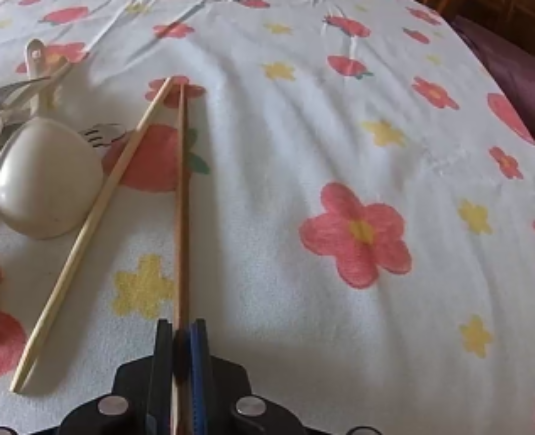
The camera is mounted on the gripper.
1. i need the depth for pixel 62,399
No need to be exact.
That's 4 inches.
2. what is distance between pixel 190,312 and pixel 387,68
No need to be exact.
Straight line: 10 inches.
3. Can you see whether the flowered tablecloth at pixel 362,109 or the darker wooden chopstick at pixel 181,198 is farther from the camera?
the flowered tablecloth
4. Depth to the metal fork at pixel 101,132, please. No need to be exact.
7 inches or so.
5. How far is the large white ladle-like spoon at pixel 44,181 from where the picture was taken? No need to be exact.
I'd estimate 5 inches.
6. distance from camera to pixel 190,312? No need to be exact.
That's 5 inches.
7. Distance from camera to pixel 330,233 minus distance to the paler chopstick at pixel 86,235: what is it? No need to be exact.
The gap is 1 inch.
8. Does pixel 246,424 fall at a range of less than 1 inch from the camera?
no
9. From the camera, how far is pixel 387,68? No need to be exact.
The camera is 11 inches from pixel 387,68.
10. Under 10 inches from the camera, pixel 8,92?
yes
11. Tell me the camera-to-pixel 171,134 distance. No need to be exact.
Close to 7 inches.
